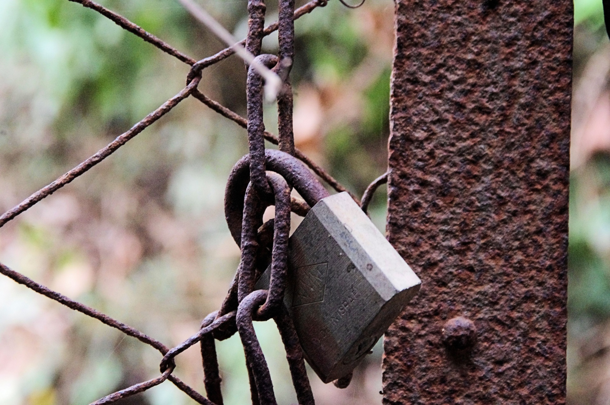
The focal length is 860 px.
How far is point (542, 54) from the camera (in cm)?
27.6
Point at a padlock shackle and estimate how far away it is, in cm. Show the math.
Position in the image: (272, 165)
Edges: (224, 201), (308, 171)
Size in pixels = sqrt((308 - 224)^2 + (201 - 171)^2) = 89 px
Actual size ≈ 2.7 cm
Depth = focal length * actual size / size in pixels = 860 * 2.7 / 89 = 26.1 cm
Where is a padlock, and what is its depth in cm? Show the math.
Position in the image: (342, 285)
Edges: (340, 377), (343, 192)
Size in pixels = sqrt((343 - 340)^2 + (377 - 192)^2) = 185 px
Actual size ≈ 5.3 cm
Depth = focal length * actual size / size in pixels = 860 * 5.3 / 185 = 24.6 cm
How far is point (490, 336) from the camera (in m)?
0.278
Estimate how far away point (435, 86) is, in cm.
28.0
